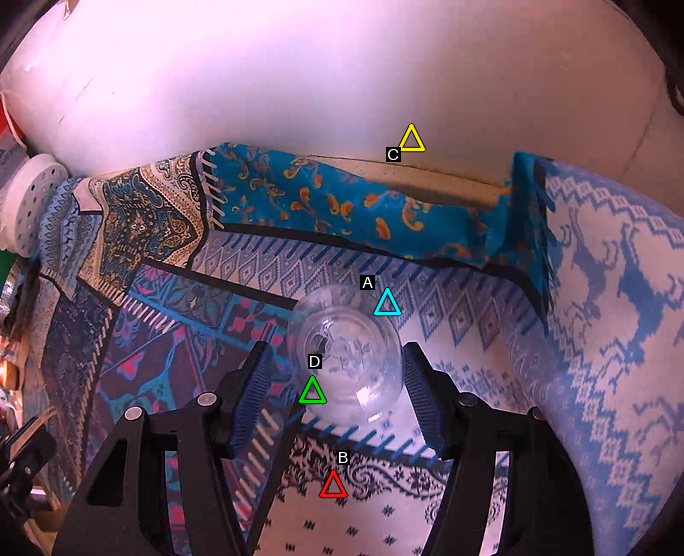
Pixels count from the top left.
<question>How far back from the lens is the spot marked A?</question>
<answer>approx. 0.145m</answer>
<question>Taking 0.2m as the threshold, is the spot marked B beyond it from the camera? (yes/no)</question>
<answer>no</answer>
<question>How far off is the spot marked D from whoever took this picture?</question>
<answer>approx. 0.106m</answer>
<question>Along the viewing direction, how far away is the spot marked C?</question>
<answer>approx. 0.110m</answer>
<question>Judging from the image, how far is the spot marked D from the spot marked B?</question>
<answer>approx. 0.062m</answer>
